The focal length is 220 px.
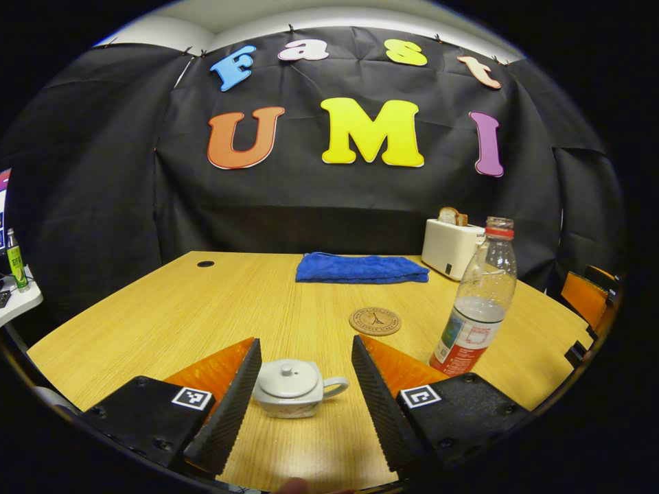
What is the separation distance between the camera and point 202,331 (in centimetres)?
27.3

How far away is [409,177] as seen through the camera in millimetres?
657

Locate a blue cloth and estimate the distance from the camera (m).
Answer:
[360,269], 0.551 m

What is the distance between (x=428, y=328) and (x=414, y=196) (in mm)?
502

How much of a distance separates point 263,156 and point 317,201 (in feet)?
0.86

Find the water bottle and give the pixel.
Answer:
(477, 301)

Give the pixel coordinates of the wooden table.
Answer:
(181, 322)

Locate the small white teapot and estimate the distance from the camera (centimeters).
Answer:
(292,389), 12.0 centimeters

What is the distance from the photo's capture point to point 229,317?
328 mm

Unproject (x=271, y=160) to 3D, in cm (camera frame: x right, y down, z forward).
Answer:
(-18.8, -33.4, 66.8)

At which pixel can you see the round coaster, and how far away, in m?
(375, 320), 0.350 m

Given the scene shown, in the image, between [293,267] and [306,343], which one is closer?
[306,343]

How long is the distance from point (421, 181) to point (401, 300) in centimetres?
46.4

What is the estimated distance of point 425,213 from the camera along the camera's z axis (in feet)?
2.23

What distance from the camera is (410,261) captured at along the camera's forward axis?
609 millimetres

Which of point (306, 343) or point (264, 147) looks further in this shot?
point (264, 147)

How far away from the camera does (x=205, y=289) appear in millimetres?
421

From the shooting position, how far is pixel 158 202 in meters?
0.69

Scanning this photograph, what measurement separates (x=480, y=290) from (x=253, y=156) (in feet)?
2.49

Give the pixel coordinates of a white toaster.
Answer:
[452,247]

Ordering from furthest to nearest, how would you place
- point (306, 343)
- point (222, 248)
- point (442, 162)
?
point (222, 248)
point (442, 162)
point (306, 343)

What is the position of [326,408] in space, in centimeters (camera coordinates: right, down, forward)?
(0.3, 18.7, 16.6)

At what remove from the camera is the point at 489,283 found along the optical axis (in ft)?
0.50
